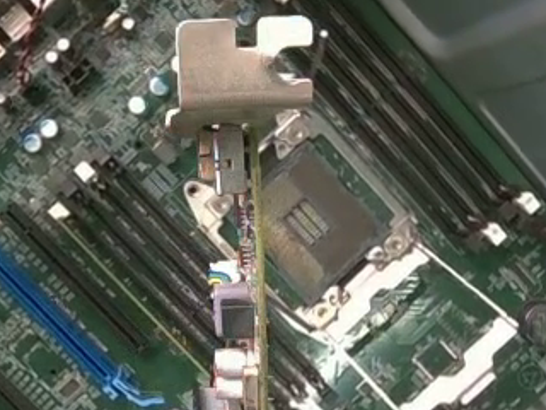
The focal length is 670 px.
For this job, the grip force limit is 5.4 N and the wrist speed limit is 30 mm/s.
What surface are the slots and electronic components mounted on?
A green circuit board

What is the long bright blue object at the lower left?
An expansion slot

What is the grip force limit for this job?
5.4 N

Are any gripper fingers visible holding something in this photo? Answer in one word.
No

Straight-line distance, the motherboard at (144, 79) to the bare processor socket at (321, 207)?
Around 3.9 inches, point to point.

